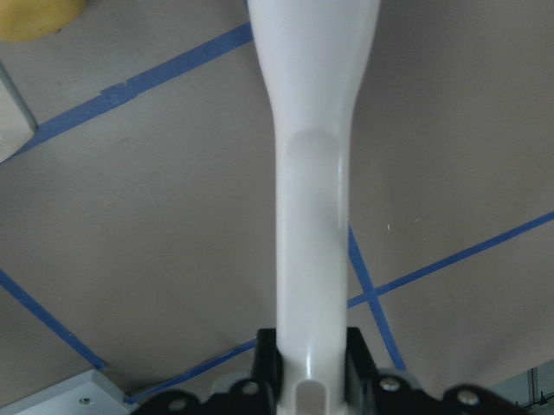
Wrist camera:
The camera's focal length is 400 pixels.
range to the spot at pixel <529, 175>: 332 mm
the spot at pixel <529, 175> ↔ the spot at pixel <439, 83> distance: 128 mm
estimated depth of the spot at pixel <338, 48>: 115 mm
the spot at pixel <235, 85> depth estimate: 250 mm
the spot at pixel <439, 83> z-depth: 275 mm
